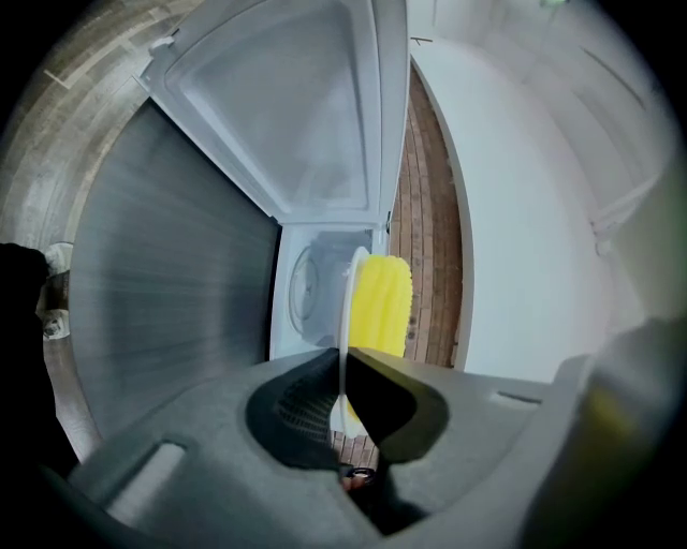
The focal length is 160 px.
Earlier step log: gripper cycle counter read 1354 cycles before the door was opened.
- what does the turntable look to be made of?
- It looks like clear glass.
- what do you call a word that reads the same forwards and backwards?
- It's called a palindrome.
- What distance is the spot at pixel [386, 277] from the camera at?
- 13.0 cm
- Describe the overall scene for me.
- A gripper is holding a white plate with a yellow corn-like item on it in front of an open microwave. The microwave door is swung wide open and a clear round turntable is visible inside. There is wood-look flooring at the left and a white surface on the right.
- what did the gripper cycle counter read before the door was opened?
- It read 1354 cycles.
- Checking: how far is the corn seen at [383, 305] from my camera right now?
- 12.5 cm
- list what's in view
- A gripper, a white plate, a yellow corn-like item, an open microwave with a turntable, a white surface and wood-look flooring.
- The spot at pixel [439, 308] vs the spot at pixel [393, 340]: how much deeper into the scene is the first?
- 59.2 cm
